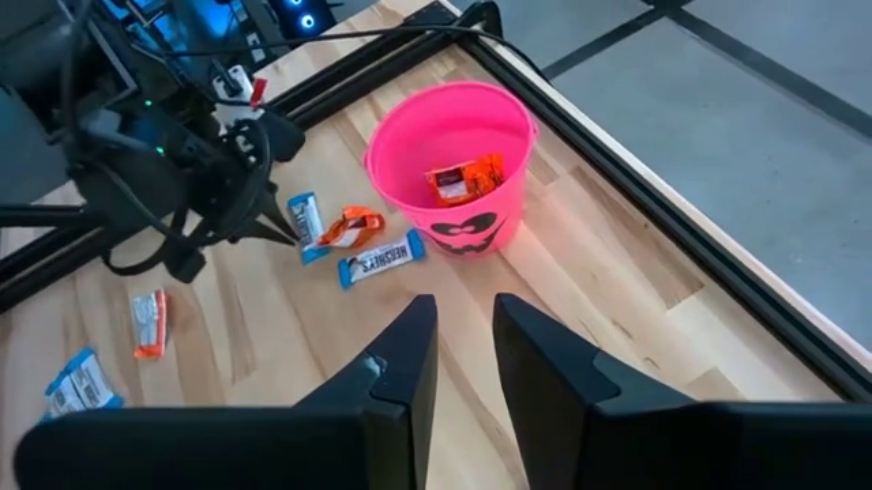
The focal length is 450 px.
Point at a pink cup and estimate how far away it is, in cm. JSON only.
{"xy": [461, 121], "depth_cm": 44.8}
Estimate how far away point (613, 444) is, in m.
0.054
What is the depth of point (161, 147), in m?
0.334
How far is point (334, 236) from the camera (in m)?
0.479
